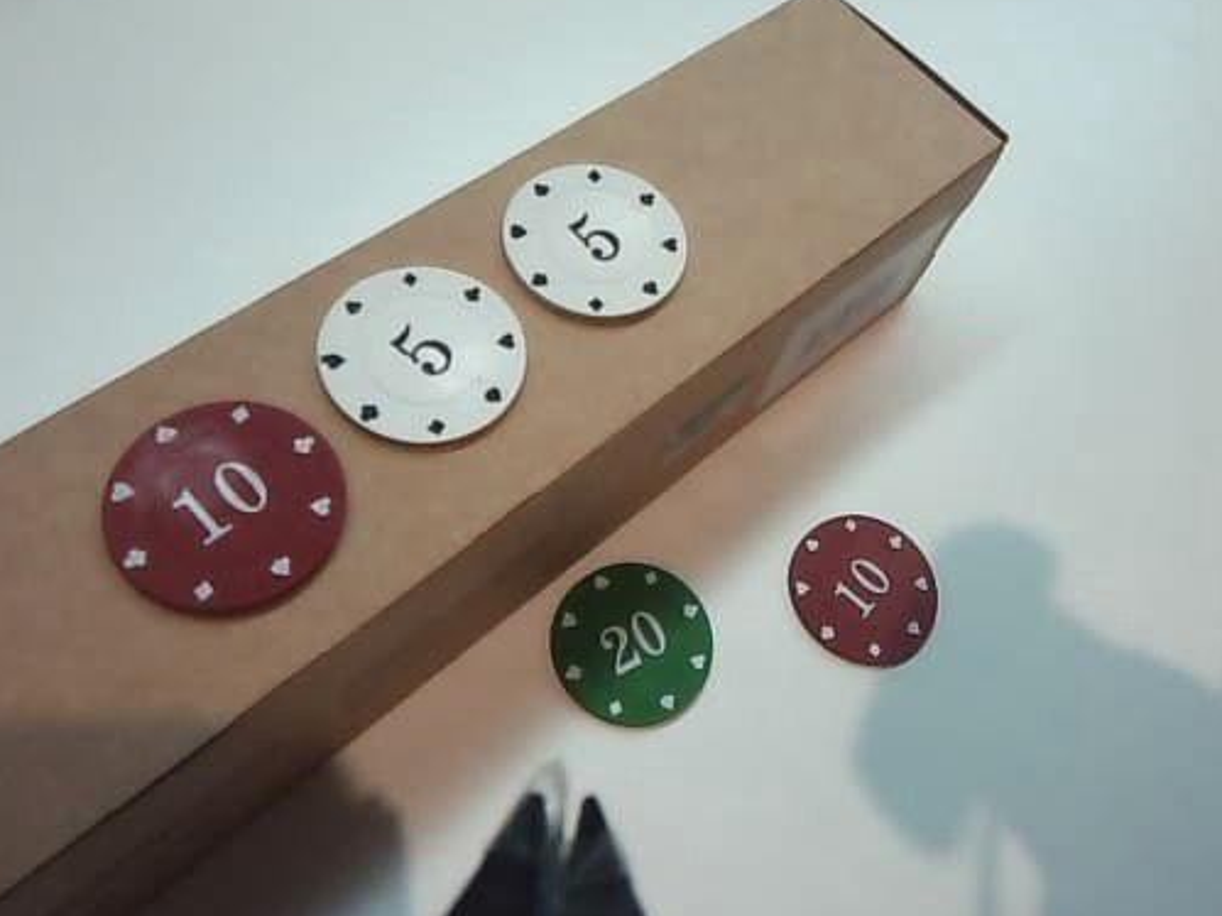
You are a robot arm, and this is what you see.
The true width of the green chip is 38 millimeters.
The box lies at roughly 171 millimeters from the camera.
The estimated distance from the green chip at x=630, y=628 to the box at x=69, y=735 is 124 millimeters.
